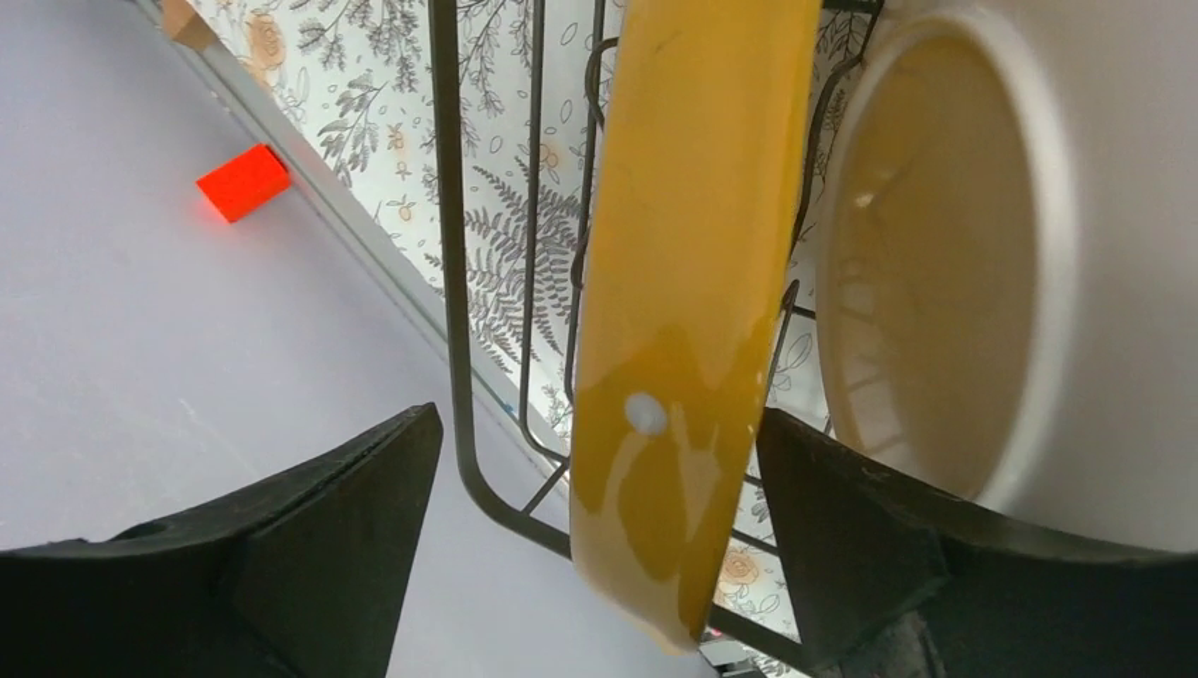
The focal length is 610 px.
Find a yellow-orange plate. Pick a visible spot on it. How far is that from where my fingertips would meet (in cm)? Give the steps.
Where the fingertips would meet: pixel (593, 422), depth ~ 14.9 cm
Yellow-orange plate: pixel (697, 197), depth ~ 7.7 cm
Ahead = object depth - fingertip depth = 7.7 - 14.9 = -7.2 cm
Right of the fingertips ~ 1.4 cm
Down from the fingertips ~ -3.8 cm
Total distance = sqrt(ahead**2 + right**2 + down**2) = sqrt((-7.2)**2 + 1.4**2 + (-3.8)**2) = 8.3 cm
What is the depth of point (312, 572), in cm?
8.7
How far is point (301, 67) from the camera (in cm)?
33.9
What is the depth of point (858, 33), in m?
0.211
